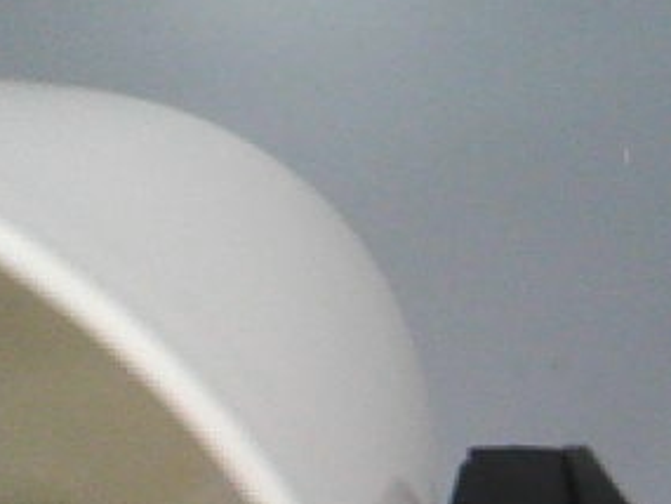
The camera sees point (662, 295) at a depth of one hundred eight centimetres.
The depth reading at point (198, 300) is nine centimetres.
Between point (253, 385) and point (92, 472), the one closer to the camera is point (253, 385).
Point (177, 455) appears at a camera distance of seventeen centimetres.
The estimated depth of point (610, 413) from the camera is one hundred nine centimetres.
